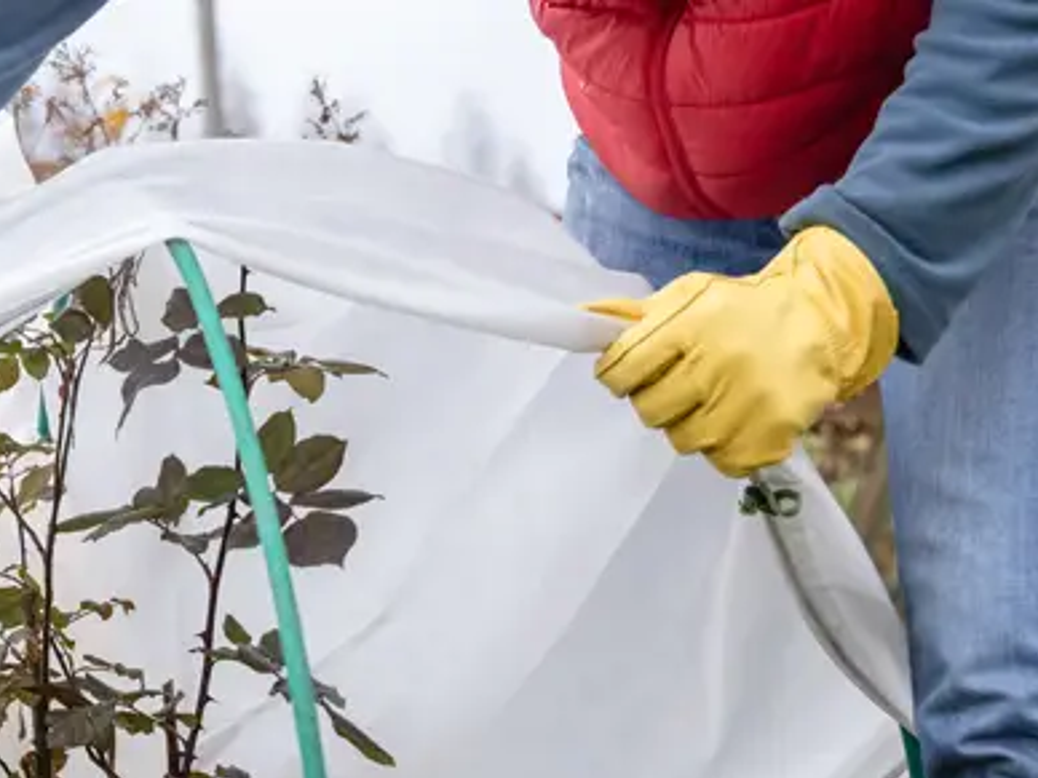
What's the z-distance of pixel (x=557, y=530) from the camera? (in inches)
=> 88.5
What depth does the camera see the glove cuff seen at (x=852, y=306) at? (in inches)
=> 76.0
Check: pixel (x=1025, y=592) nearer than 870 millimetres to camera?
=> No
